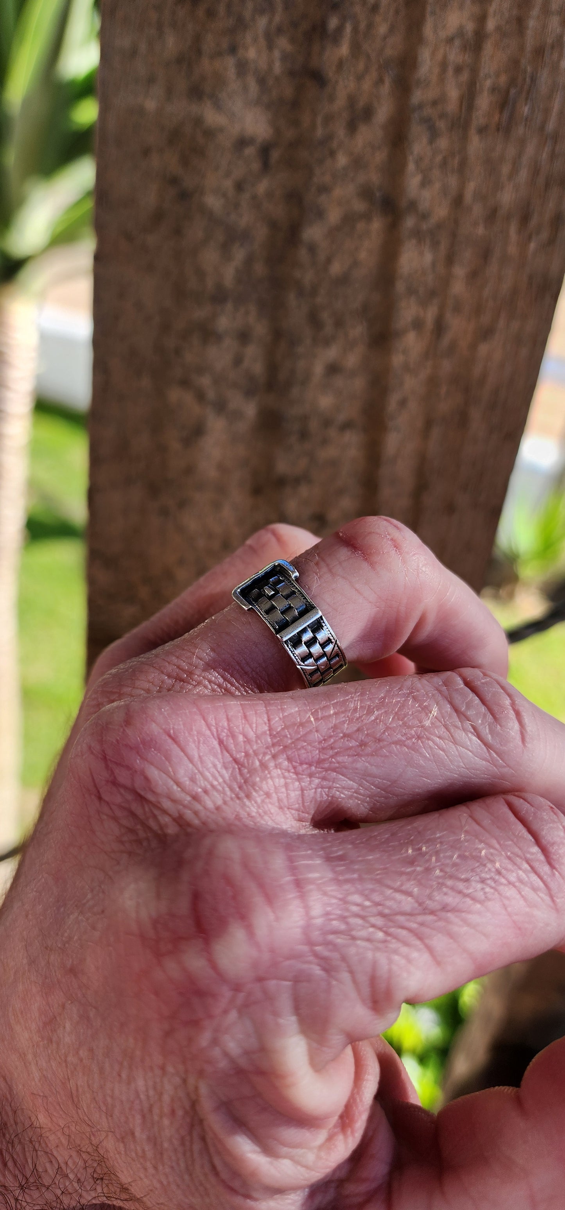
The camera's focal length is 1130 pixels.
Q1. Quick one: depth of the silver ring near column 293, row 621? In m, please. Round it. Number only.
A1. 0.17

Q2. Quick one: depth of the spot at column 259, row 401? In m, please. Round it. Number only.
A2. 0.20

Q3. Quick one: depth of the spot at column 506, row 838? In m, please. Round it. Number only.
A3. 0.16

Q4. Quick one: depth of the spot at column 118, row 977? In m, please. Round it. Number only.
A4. 0.16

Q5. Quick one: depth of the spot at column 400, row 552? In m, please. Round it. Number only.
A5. 0.18

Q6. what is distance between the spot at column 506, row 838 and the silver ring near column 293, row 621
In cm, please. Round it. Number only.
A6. 5

